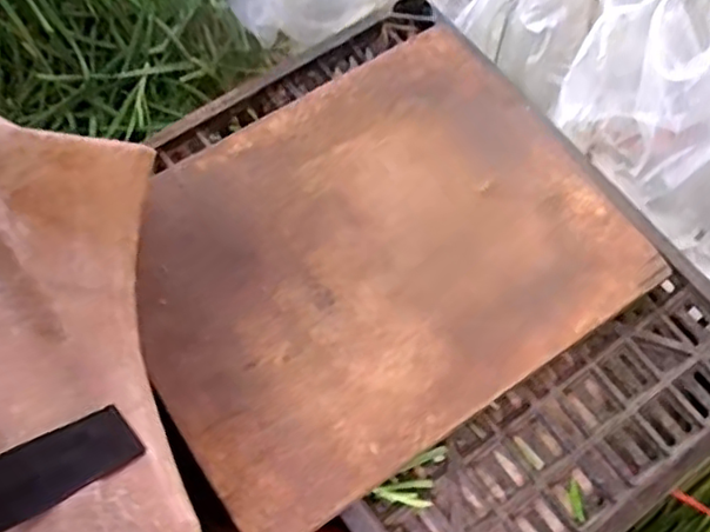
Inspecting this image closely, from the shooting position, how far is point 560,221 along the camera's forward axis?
55.0 centimetres

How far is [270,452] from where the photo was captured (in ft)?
1.56

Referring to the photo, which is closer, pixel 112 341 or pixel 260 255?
pixel 112 341

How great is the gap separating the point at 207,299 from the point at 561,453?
0.28 metres

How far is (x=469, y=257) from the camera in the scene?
53.8cm

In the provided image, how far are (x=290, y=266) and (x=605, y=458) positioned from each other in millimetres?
267

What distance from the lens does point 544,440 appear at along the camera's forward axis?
0.50 metres

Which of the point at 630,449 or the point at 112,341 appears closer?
the point at 112,341

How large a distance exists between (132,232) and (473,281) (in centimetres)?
23.9

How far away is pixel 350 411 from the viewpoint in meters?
0.49

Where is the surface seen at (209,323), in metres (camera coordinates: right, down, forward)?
(-0.103, 0.042, 0.515)

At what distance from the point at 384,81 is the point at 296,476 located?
12.87 inches

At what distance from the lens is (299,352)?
19.93 inches

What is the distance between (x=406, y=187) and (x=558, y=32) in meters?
0.35

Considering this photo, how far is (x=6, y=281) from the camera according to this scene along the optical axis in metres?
0.40

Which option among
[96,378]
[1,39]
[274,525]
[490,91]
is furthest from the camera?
[1,39]

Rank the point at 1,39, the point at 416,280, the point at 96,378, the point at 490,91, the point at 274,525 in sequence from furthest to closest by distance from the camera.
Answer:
the point at 1,39 → the point at 490,91 → the point at 416,280 → the point at 274,525 → the point at 96,378

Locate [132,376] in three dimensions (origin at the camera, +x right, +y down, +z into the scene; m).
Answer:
(-0.133, 0.067, 0.434)

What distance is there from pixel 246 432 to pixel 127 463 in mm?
113

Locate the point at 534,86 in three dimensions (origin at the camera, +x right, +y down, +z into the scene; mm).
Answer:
(200, -197, 811)

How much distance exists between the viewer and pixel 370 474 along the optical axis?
46.7 centimetres

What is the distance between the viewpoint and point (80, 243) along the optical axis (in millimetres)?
452

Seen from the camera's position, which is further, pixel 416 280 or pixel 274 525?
pixel 416 280
